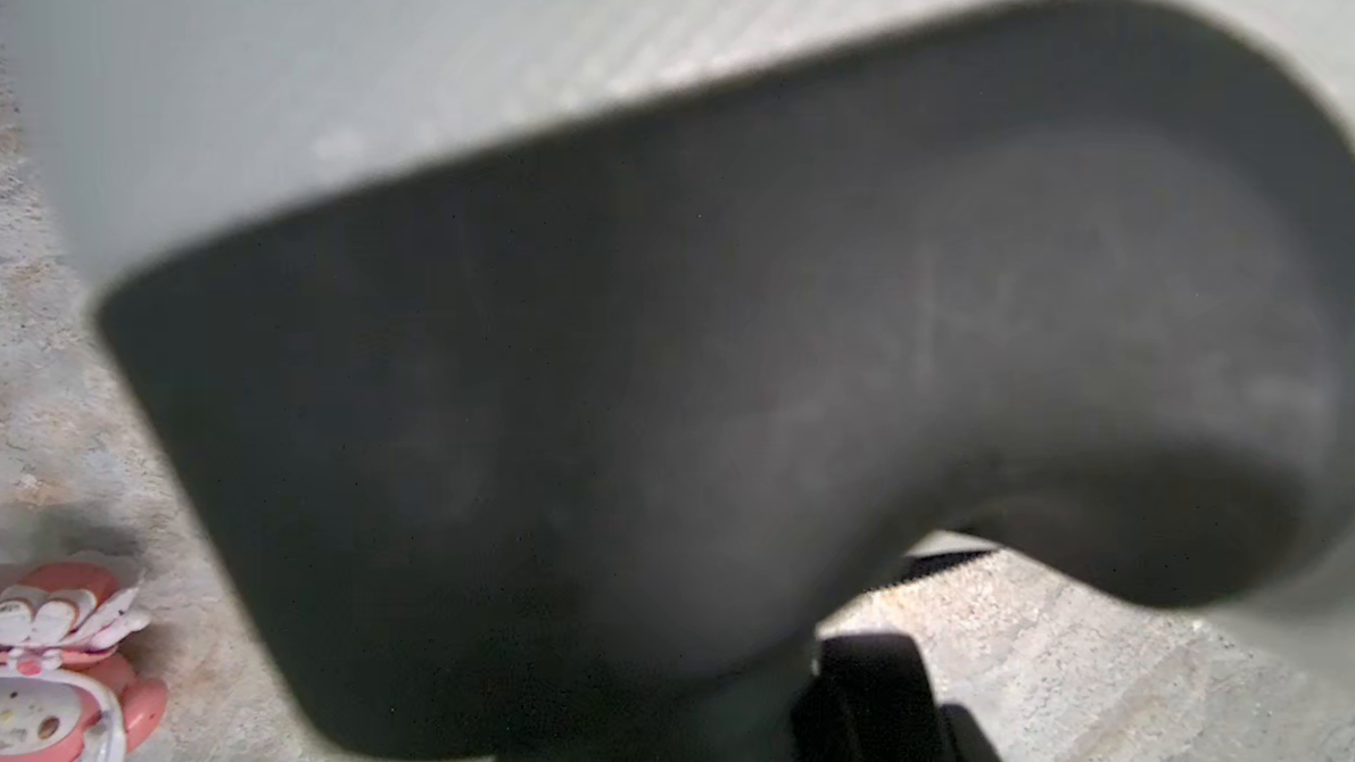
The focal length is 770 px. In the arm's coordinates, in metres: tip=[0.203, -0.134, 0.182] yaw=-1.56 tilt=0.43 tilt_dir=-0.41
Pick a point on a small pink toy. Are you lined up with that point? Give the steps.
Small pink toy: pixel (29, 729)
Where the gripper would land: (649, 412)
Error right in the image ≈ -0.170 m
Error up in the image ≈ -0.066 m
Image right, in the arm's axes = (cos(yaw), sin(yaw)) = (cos(-1.56), sin(-1.56)) = (0.011, -1.000)
Image up, in the arm's axes = (-sin(yaw), cos(yaw)) = (1.000, 0.011)
Move = error right * image right + error up * image up = -0.170 * (0.011, -1.000) + (-0.066) * (1.000, 0.011) = (-0.068, 0.169) m
New position = tip + move = (0.203, -0.134) + (-0.068, 0.169) = (0.135, 0.035) m
Length of the move = sqrt((-0.068)^2 + 0.169^2) = 0.182 m
Lined up (within 0.02 m)? 0.182 >= 0.02, so no
